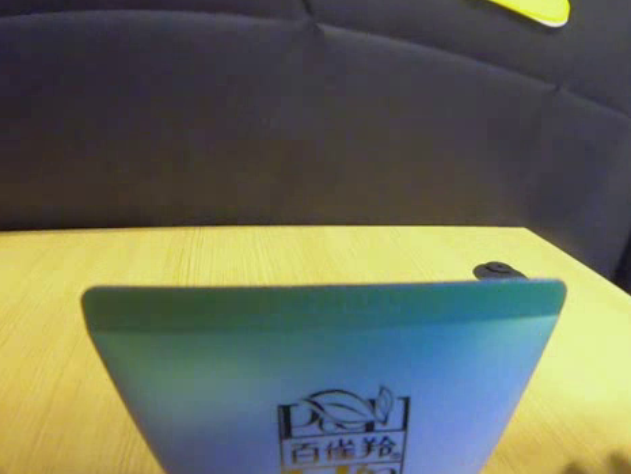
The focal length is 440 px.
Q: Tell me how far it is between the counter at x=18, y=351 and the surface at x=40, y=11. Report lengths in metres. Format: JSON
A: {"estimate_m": 0.307}
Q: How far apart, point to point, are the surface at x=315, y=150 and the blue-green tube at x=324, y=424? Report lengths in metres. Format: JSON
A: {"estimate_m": 0.376}
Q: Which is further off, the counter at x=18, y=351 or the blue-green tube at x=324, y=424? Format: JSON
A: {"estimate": "counter"}
